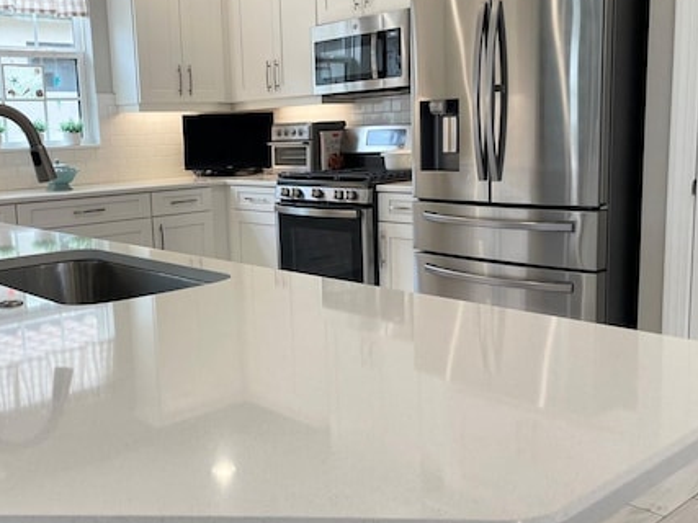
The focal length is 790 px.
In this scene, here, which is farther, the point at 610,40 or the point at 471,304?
the point at 610,40

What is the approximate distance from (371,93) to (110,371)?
11.7 feet

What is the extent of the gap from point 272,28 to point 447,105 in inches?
77.1

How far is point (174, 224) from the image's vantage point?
4817 mm

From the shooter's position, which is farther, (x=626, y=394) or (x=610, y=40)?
(x=610, y=40)

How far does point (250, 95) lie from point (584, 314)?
2880 millimetres

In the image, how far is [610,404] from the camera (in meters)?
0.86

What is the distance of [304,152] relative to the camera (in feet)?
16.1

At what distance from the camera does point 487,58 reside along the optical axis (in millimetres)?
3166

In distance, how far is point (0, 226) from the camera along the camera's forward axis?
8.79 feet

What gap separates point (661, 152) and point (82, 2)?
142 inches

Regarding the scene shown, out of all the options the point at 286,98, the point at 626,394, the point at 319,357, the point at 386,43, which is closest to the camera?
the point at 626,394

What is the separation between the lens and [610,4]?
2897mm

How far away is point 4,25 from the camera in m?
4.65

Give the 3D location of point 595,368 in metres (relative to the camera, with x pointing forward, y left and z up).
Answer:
(0.98, -0.30, -0.13)

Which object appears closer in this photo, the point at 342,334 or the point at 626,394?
the point at 626,394

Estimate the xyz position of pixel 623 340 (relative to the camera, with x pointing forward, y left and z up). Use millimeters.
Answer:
(1111, -372, -108)

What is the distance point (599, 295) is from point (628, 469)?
247 centimetres

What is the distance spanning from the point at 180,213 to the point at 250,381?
402cm

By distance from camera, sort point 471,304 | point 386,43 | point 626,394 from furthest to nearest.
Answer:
point 386,43 → point 471,304 → point 626,394

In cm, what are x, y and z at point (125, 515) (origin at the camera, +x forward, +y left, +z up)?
(63, 18, -21)

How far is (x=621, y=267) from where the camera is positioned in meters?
3.17

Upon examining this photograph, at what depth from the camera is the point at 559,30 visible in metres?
2.97
